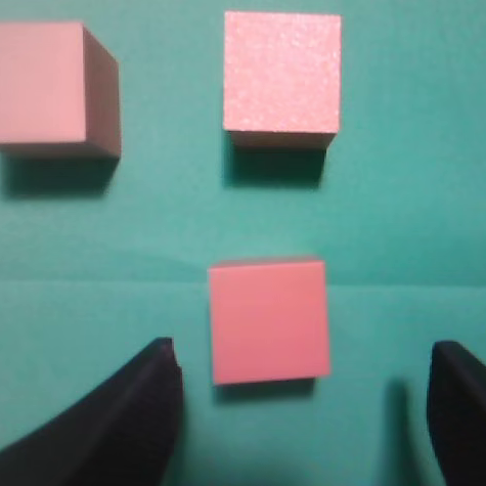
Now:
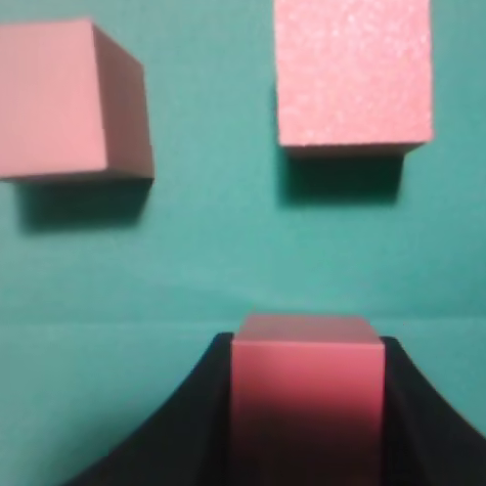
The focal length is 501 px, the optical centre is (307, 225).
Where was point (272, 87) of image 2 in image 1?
[223, 89]
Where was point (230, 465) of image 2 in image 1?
on the gripper
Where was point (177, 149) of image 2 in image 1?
[142, 135]
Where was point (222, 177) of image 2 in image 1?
[178, 160]
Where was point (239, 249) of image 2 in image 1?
[190, 220]
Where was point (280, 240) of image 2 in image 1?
[225, 214]
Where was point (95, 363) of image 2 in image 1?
[59, 314]
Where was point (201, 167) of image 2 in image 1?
[161, 151]
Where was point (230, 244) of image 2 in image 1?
[183, 215]
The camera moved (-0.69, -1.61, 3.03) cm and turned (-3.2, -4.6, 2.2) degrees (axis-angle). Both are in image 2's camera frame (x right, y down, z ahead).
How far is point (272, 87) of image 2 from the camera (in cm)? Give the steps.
Match in image 1: (223, 89)
Lens distortion: small
Without the rotation = (223, 89) rotated by (3.2, 4.6, -2.2) degrees = (257, 63)
Parallax in y = 63 - 87 = -24 px
Pixels from centre = 63 - 225 = -162 px
Depth = (focal length * move down - pixels from centre * move ahead) / parallax = (501 * (-1.61) - (-162) * 3.03) / (-24) = (-806.61 - (-490.86)) / (-24) = -315.75 / (-24) = 13.2 cm
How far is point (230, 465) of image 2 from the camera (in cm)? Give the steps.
Match in image 1: it moves with the camera, so can't triangulate
Estimated depth: about 8.8 cm
